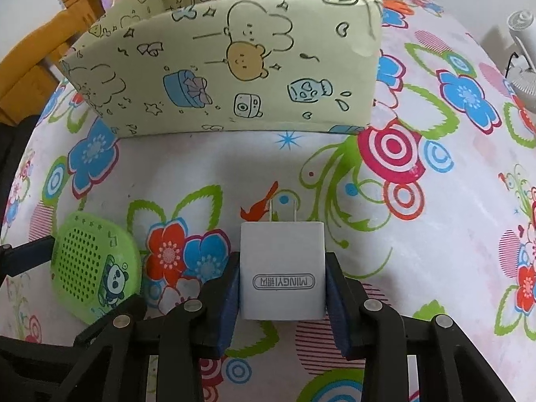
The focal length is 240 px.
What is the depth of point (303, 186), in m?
0.152
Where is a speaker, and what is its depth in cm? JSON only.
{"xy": [94, 267], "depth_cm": 11.6}
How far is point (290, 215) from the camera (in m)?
0.145
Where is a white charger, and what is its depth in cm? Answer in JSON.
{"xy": [283, 271], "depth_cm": 10.4}
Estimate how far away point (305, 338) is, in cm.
11.7
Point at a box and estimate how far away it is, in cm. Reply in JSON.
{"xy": [226, 75], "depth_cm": 11.3}
